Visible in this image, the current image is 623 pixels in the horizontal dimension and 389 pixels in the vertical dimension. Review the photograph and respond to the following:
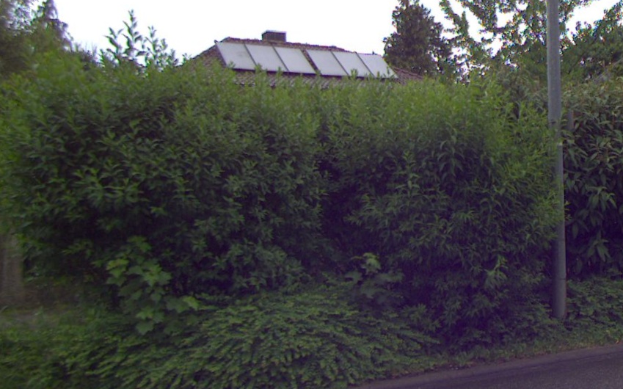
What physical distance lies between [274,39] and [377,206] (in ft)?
87.1

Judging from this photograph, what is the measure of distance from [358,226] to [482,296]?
138 centimetres

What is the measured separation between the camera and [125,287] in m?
6.30

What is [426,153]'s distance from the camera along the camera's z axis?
22.0 feet

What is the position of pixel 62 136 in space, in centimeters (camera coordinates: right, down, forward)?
(-201, -46, 633)

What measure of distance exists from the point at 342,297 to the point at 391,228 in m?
0.78

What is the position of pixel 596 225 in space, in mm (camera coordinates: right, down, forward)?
(3361, 363, 8160)

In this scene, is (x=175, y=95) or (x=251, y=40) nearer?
(x=175, y=95)

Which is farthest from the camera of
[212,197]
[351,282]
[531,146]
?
[531,146]

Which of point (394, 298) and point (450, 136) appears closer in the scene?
point (450, 136)

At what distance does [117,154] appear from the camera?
623 cm

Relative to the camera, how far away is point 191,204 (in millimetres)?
6298

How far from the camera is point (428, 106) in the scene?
6876 mm

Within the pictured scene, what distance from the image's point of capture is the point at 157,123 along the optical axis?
6.48 m

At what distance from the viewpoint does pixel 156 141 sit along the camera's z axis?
638 centimetres

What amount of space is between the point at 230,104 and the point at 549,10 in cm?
348

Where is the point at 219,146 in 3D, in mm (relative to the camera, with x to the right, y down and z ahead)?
(-776, -402, 6447)

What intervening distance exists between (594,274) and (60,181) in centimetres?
563

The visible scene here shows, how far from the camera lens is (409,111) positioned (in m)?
6.89

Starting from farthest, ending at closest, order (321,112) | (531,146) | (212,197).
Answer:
(321,112) → (531,146) → (212,197)

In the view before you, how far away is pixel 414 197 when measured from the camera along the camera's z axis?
6.68 meters

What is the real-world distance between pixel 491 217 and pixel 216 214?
8.12ft
